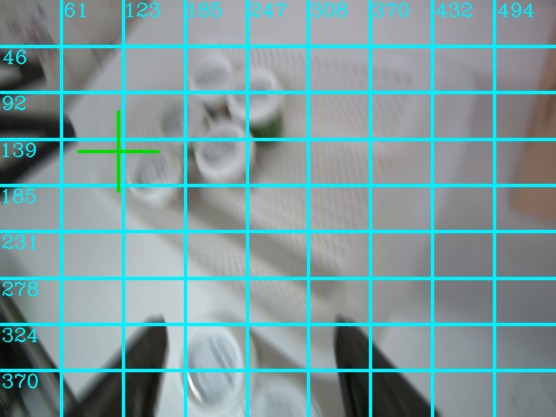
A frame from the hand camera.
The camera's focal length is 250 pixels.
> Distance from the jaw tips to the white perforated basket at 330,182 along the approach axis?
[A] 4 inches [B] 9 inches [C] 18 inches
[B]
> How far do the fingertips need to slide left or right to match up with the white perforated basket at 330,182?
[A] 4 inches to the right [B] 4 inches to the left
[A]
